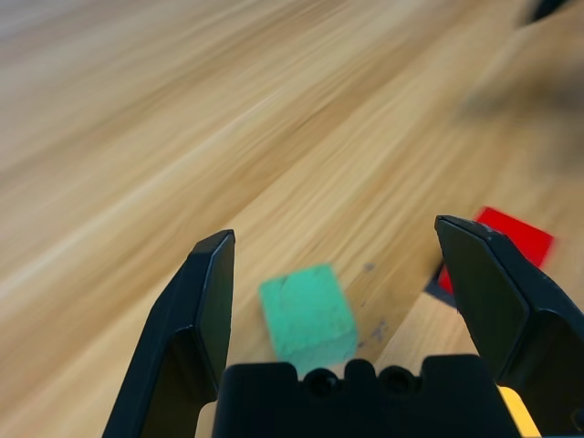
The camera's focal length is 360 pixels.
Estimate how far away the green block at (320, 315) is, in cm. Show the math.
Real span ≈ 4.0 cm
Endpoints: (268, 332), (349, 307)
Apparent span = √((349 - 268)² + (332 - 307)²) = 85 px
Depth = focal length × real span / apparent span = 360 × 4.0 / 85 = 16.9 cm
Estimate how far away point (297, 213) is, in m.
0.27
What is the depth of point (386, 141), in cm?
31.1
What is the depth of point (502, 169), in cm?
27.9
